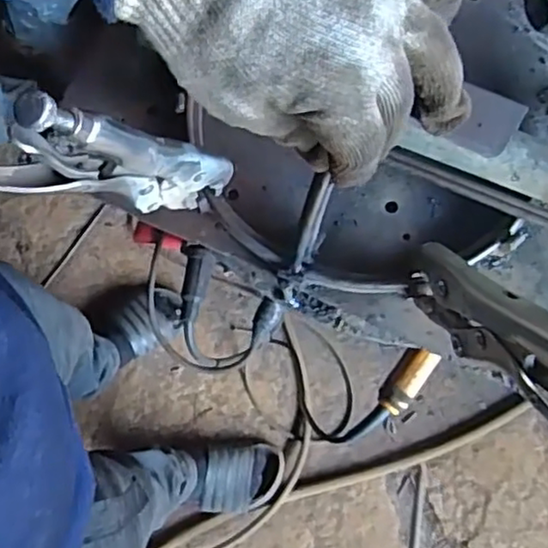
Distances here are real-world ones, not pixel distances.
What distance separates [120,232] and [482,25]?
920 millimetres

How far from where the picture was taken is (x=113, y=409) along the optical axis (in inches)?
47.42

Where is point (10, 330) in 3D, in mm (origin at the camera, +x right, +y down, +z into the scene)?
(-123, 25, 308)

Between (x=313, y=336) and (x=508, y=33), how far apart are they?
851 mm

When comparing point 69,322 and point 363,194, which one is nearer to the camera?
point 363,194

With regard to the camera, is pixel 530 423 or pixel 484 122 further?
pixel 530 423

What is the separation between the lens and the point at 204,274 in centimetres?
85.7

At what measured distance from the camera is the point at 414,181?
0.398 m

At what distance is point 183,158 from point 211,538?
0.989m

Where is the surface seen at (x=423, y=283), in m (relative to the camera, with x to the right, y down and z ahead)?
(0.083, 0.003, 0.368)

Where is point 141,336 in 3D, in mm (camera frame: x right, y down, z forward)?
(-236, 105, 1181)

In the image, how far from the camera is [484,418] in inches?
47.11

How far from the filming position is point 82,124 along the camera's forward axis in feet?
0.761

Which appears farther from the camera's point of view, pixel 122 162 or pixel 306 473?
pixel 306 473

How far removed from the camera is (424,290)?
14.50 inches

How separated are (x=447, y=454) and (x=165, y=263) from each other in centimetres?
60.1

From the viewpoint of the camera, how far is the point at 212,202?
0.381m

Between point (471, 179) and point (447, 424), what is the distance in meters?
0.888

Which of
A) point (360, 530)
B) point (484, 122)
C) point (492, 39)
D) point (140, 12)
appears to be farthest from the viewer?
point (360, 530)

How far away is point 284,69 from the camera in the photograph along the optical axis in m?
0.231

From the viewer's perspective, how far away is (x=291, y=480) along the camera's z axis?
117.4 cm

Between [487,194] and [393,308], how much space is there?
0.286ft

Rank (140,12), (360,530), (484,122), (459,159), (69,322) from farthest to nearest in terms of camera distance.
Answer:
(360,530)
(69,322)
(459,159)
(484,122)
(140,12)
